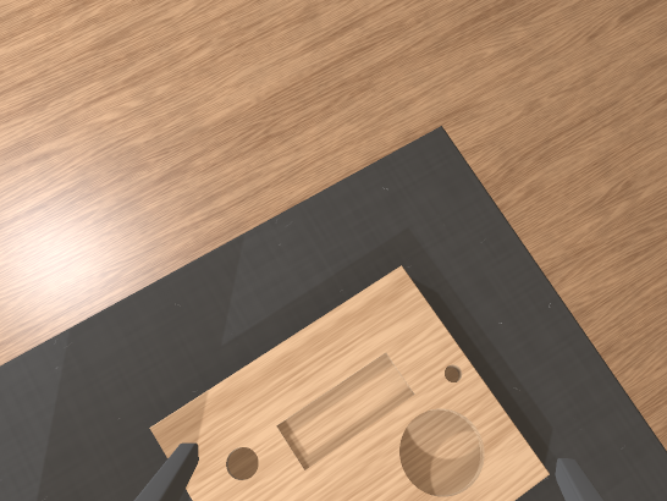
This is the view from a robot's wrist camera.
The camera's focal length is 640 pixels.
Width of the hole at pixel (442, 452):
5.2cm
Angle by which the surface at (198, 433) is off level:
0 deg
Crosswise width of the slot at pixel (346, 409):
3.2cm
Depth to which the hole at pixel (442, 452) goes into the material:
1.1cm
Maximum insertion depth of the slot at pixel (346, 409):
0.4cm
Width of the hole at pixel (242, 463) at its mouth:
1.9cm
